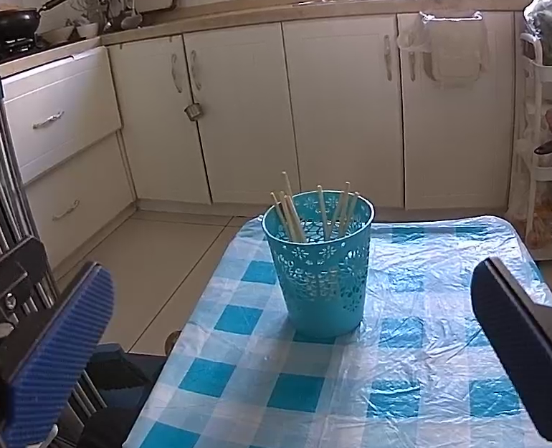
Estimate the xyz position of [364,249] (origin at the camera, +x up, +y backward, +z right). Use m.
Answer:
(-0.031, -0.512, 0.103)

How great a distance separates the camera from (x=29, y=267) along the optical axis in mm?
145

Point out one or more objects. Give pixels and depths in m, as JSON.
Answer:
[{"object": "blue-and-white checked cloth", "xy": [365, 416], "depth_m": 0.440}]

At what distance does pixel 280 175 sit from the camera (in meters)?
1.585

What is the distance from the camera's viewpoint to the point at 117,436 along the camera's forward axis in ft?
1.480

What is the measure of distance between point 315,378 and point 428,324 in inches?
6.57

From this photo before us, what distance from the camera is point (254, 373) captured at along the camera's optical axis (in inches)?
20.48

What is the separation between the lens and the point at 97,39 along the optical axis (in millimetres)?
1467

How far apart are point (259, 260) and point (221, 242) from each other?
2.947 feet

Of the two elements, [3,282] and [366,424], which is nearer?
[3,282]

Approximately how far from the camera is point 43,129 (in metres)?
1.262

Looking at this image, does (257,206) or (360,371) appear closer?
(360,371)

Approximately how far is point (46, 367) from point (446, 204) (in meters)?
1.502

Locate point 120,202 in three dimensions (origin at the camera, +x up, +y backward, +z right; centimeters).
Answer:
(7.5, -176.3, -64.7)

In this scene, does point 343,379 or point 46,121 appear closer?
point 343,379

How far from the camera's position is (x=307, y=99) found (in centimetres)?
140.4

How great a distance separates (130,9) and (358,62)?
45.86 inches

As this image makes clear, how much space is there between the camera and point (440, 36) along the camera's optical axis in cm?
105.1
